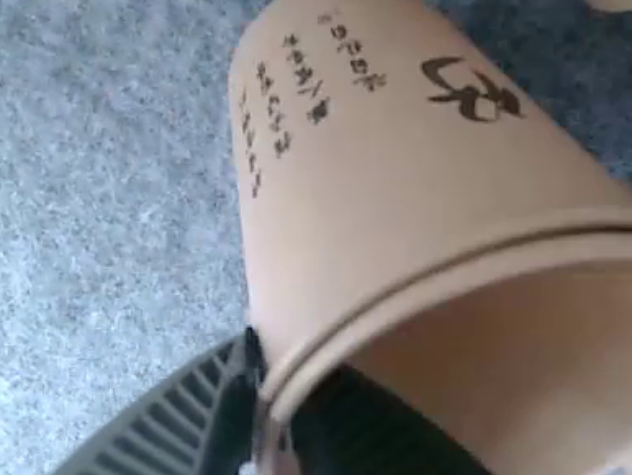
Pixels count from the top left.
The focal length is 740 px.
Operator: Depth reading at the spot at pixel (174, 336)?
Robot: approximately 230 millimetres
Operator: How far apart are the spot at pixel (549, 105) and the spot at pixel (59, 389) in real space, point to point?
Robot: approximately 178 millimetres
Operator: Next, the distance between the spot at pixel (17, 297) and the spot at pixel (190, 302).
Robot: approximately 59 millimetres
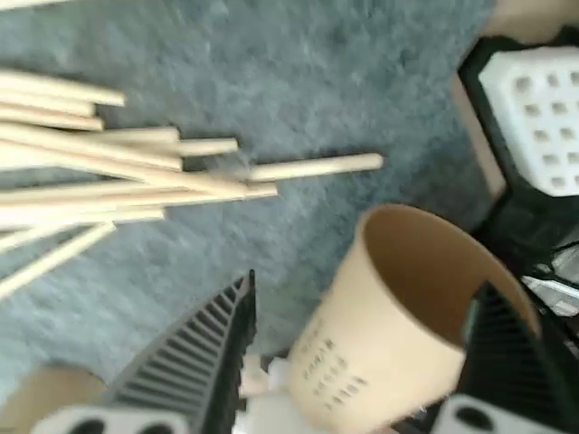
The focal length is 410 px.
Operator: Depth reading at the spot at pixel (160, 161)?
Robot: approximately 153 millimetres
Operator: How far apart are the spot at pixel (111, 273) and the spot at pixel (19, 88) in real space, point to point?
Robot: approximately 88 millimetres
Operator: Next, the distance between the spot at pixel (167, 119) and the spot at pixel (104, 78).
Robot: approximately 25 millimetres
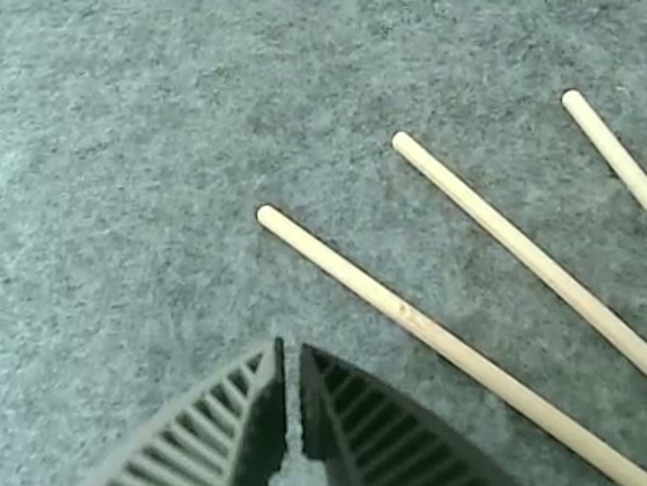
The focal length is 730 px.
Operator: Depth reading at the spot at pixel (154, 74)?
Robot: approximately 242 millimetres
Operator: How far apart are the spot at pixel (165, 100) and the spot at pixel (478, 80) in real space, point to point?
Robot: approximately 98 millimetres
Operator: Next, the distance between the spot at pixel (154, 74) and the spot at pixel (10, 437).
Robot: approximately 119 millimetres
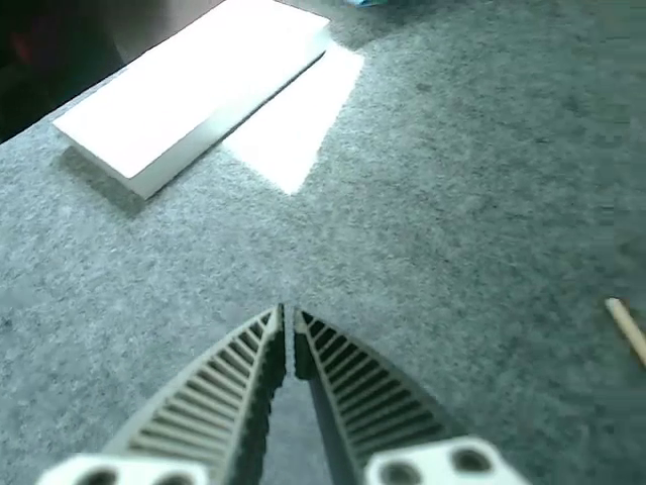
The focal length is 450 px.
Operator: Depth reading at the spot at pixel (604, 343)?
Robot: approximately 203 millimetres
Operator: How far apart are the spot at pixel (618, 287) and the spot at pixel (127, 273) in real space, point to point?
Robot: approximately 258 millimetres
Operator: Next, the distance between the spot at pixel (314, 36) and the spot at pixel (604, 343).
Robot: approximately 279 millimetres
